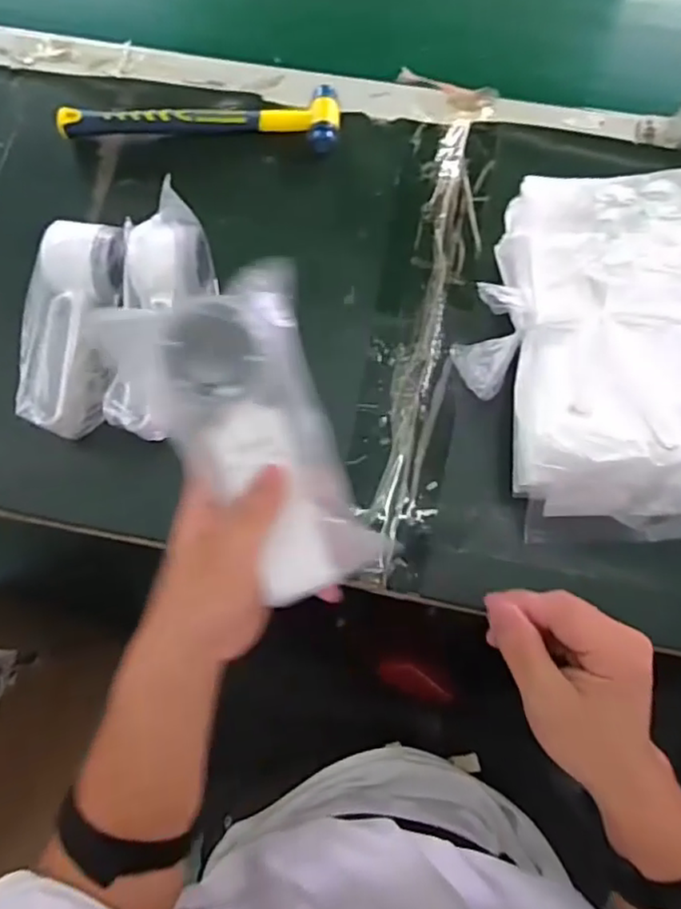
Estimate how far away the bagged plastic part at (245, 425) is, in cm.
34.3
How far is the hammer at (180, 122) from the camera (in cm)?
55.2
